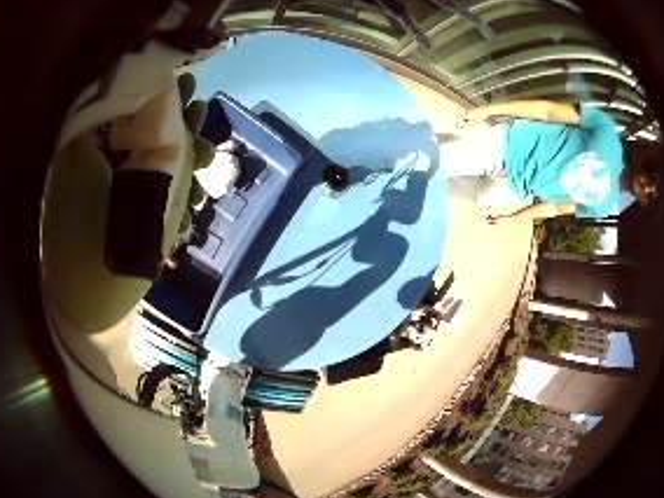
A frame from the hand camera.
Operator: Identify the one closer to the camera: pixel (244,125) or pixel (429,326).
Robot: pixel (244,125)
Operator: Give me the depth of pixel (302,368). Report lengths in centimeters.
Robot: about 45.7 cm
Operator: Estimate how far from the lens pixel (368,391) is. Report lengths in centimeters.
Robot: about 169.1 cm
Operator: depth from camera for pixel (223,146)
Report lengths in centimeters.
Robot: about 29.6 cm
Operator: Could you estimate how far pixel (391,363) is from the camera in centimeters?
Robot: about 177.8 cm
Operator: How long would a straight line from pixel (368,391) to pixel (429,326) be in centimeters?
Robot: about 114.0 cm
